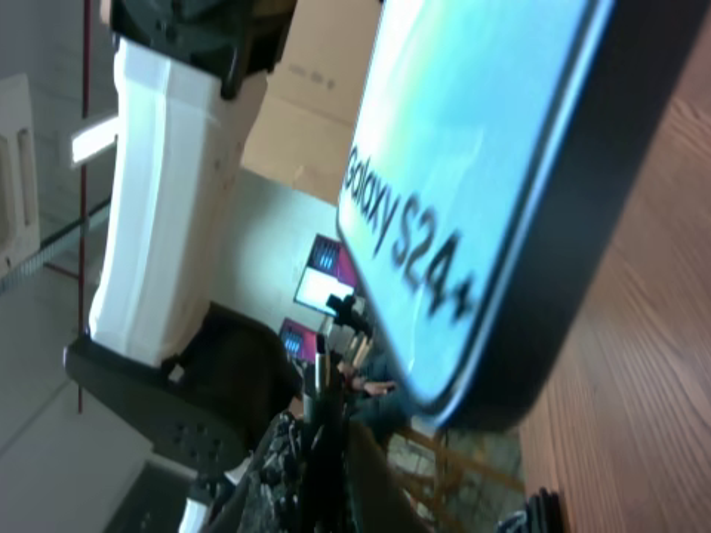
From the camera's point of view, is the surface at <218, 456> or the surface at <692, 433> farther away? Answer in JSON.
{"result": "surface at <692, 433>"}
If I'm looking through this camera, how far away is the surface at <368, 458>, in m? Answer in JSON.
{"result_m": 0.073}
distance from camera to the surface at <326, 122>, in m? Answer in JSON.
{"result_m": 1.034}
is the surface at <126, 407> nearer to camera compared to the surface at <12, 418>
Answer in JSON.
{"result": true}
What depth would a depth sensor at the camera report for the surface at <169, 132>, in m? Answer in JSON.
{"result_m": 0.225}
